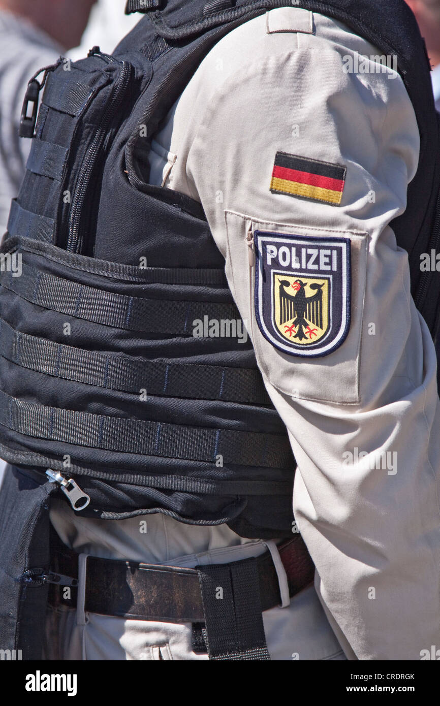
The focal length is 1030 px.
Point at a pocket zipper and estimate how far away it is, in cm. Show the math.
Pixel: (95, 151)
Edge pixels: (68, 250), (118, 61)
Apparent size = sqrt((118 - 68)^2 + (250 - 61)^2) = 196 px
Real size: about 16.0 cm
Depth = focal length * real size / apparent size = 1030 * 16.0 / 196 = 84.1 cm
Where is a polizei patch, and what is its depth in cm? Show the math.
Pixel: (303, 292)
Edge pixels: (293, 235), (313, 356)
Apparent size = sqrt((313 - 293)^2 + (356 - 235)^2) = 123 px
Real size: about 9.2 cm
Depth = focal length * real size / apparent size = 1030 * 9.2 / 123 = 77.0 cm
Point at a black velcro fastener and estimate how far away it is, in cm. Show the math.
Pixel: (233, 611)
Edge pixels: (225, 564), (241, 660)
Apparent size = sqrt((241 - 225)^2 + (660 - 564)^2) = 97 px
Real size: about 8.0 cm
Depth = focal length * real size / apparent size = 1030 * 8.0 / 97 = 84.9 cm
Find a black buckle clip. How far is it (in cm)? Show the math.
Pixel: (25, 117)
Edge pixels: (25, 136), (34, 78)
Apparent size = sqrt((34 - 25)^2 + (136 - 78)^2) = 59 px
Real size: about 5.3 cm
Depth = focal length * real size / apparent size = 1030 * 5.3 / 59 = 92.5 cm
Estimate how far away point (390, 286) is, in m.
0.775
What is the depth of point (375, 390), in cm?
77.3
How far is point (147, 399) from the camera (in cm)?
83.6
